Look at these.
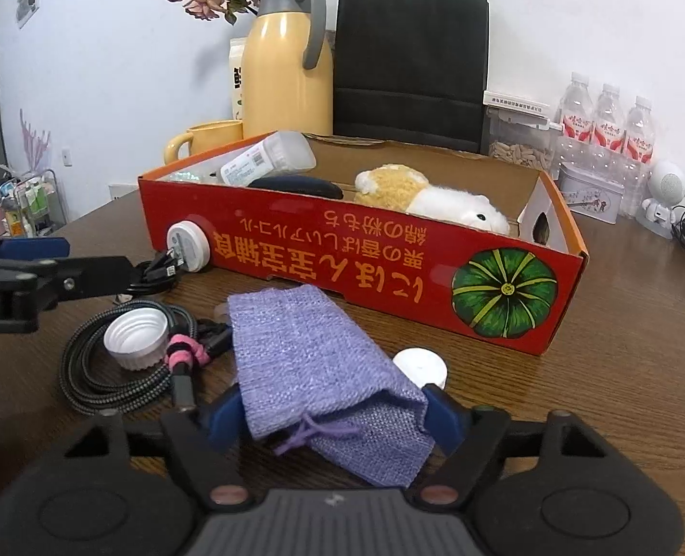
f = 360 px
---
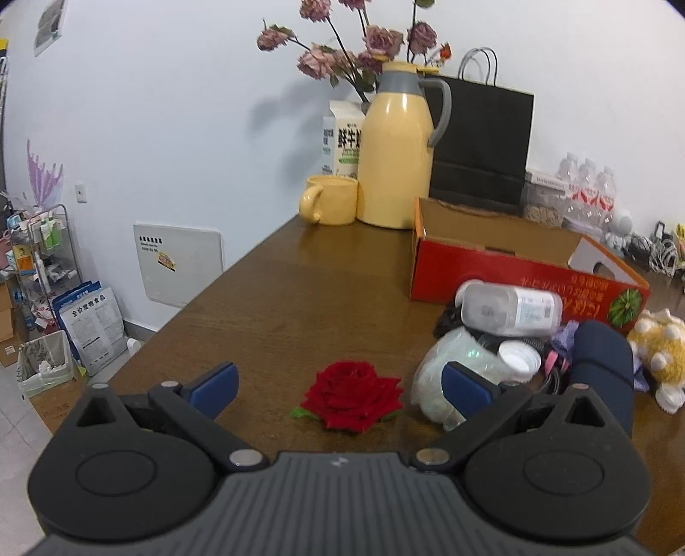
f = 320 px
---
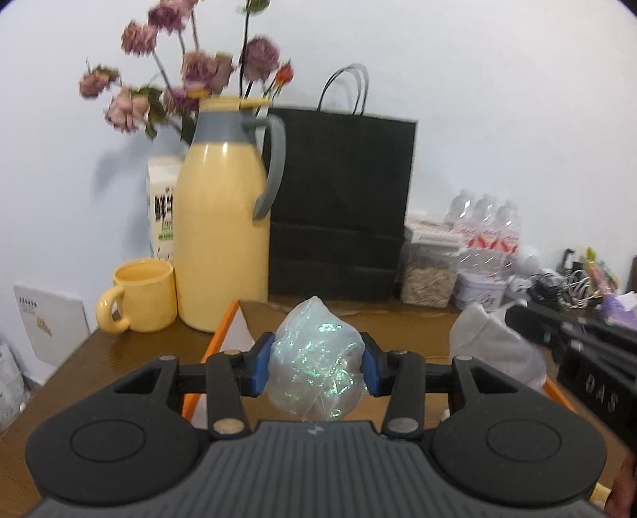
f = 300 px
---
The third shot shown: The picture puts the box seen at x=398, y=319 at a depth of 13.8 inches.
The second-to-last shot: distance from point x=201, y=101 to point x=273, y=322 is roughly 33.1 inches
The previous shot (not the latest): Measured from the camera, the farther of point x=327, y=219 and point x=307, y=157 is point x=307, y=157.
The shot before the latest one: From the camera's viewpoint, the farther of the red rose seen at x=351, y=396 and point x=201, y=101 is point x=201, y=101.
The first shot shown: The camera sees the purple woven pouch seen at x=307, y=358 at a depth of 5.2 inches.
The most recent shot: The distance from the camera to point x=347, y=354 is 5.2 inches.
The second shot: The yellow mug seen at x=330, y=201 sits 21.3 inches from the camera.
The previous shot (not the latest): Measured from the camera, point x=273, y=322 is 11.5 inches away.
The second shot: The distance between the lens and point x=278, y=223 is 35.5 inches.
